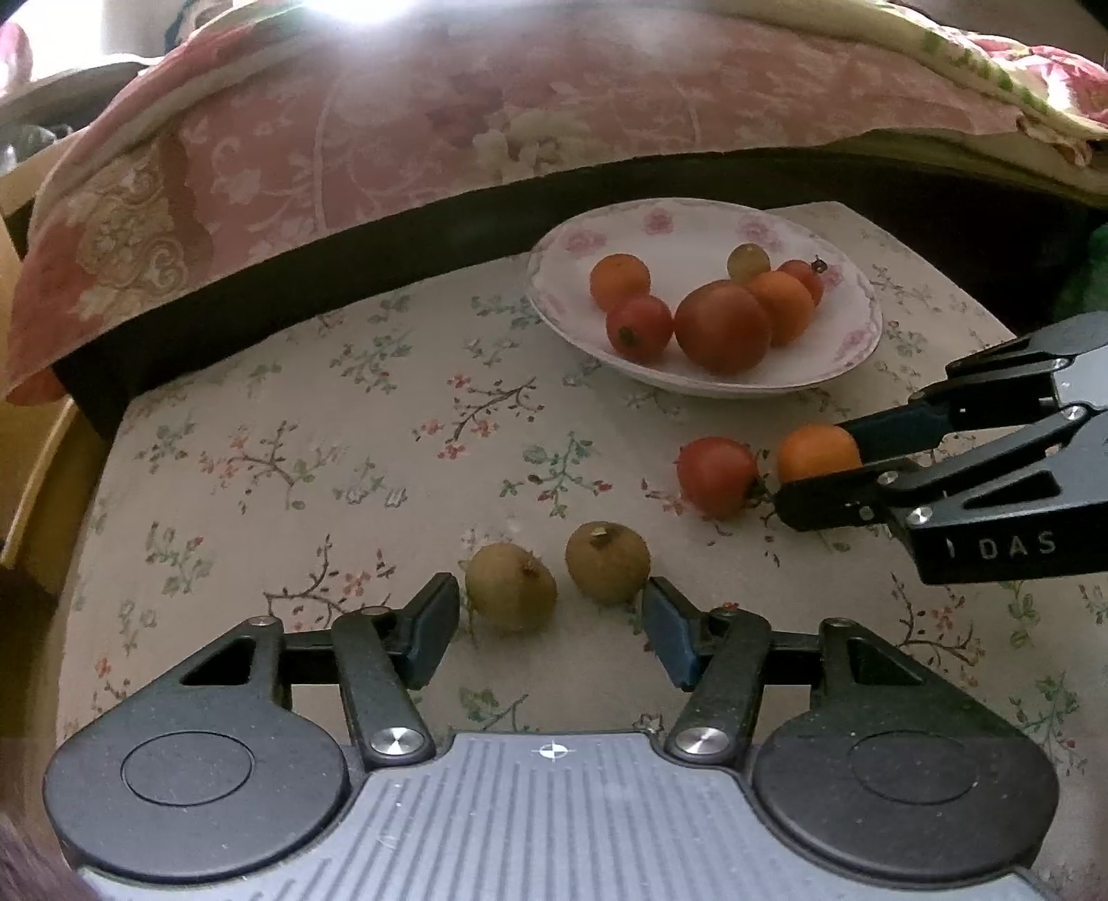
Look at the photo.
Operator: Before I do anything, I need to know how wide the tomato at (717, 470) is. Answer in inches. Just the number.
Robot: 1.1
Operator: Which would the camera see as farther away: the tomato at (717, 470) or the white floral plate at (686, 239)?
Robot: white floral plate
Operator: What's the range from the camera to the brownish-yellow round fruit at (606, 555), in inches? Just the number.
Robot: 6.1
